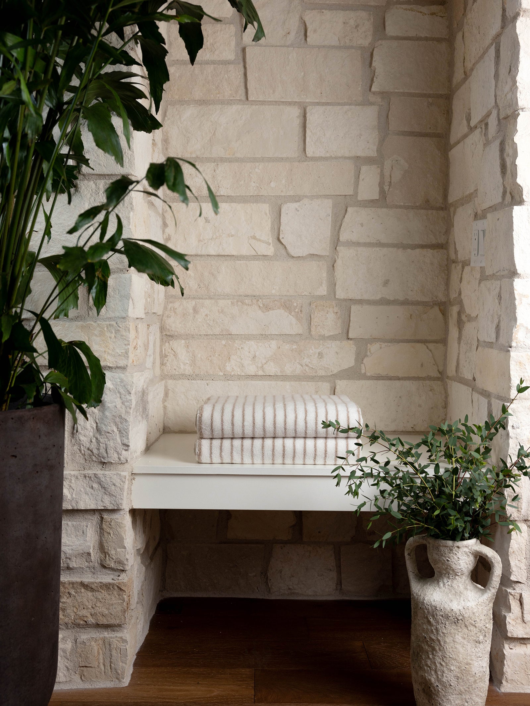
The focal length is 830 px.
The longest measurement of the light switch plate at column 478, row 243 is around 0.11 meters.
Looking through the camera, the light switch plate at column 478, row 243 is about 2.04 meters away.
At full length, the folded towel at column 275, row 416 measures close to 0.38 meters.
The folded towel at column 275, row 416 is at a depth of 1.95 meters.
In real life, the white stone brick at column 256, row 357 is about 0.52 meters long.
